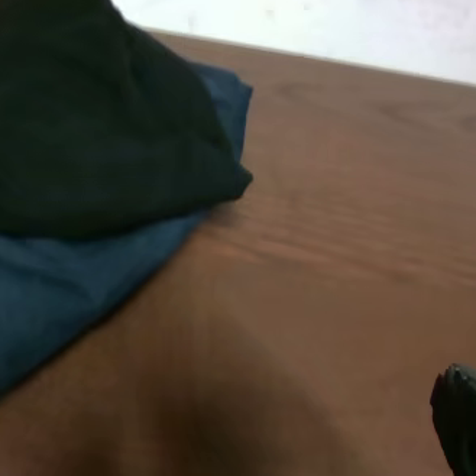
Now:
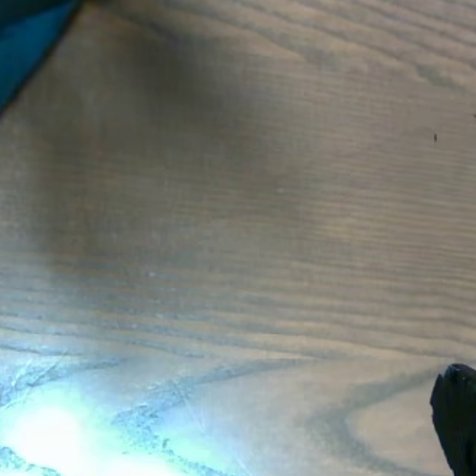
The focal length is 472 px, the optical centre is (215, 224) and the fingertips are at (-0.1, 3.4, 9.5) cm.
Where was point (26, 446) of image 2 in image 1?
out of view
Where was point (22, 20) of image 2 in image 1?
[159, 223]
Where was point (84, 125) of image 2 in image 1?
[193, 319]
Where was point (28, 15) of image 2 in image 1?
[165, 218]
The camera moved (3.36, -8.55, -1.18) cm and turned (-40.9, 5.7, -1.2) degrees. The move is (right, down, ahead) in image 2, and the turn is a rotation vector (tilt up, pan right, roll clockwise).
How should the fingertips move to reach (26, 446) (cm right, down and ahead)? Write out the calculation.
Same point in image 1: out of view, so can't triangulate
Depth ≈ 23.8 cm
Right of the camera = (x - centre x) * depth / focal length = (26 - 215) * 23.8 / 472 = -9.5 cm
Down from the camera = (y - centre y) * depth / focal length = (446 - 224) * 23.8 / 472 = 11.2 cm
From the fingertips = (right, down, depth) - fingertips = (-9.5, 11.2, 23.8) - (-0.1, 3.4, 9.5) = (-9.4, 7.8, 14.3) cm
Would the fingertips close on that exact spot? no
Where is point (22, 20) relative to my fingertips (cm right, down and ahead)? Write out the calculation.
Same point in image 1: (159, 223)
Lens distortion: small
Corrected for the turn = (159, 223) rotated by (40.9, -5.7, 1.2) degrees = (86, -194)
Parallax in y = -194 - 20 = -214 px
Pixels from centre = -194 - 224 = -418 px
Depth = (focal length * move down - pixels from centre * move ahead) / parallax = (472 * (-8.55) - (-418) * (-1.18)) / (-214) = (-4035.6 - 493.24) / (-214) = -4528.84 / (-214) = 21.2 cm
Right of the camera = (x - centre x) * depth / focal length = (22 - 215) * 21.2 / 472 = -8.7 cm
Down from the camera = (y - centre y) * depth / focal length = (20 - 224) * 21.2 / 472 = -9.2 cm
From the fingertips = (right, down, depth) - fingertips = (-8.7, -9.2, 21.2) - (-0.1, 3.4, 9.5) = (-8.6, -12.6, 11.7) cm
Would the fingertips close on that exact spot? no
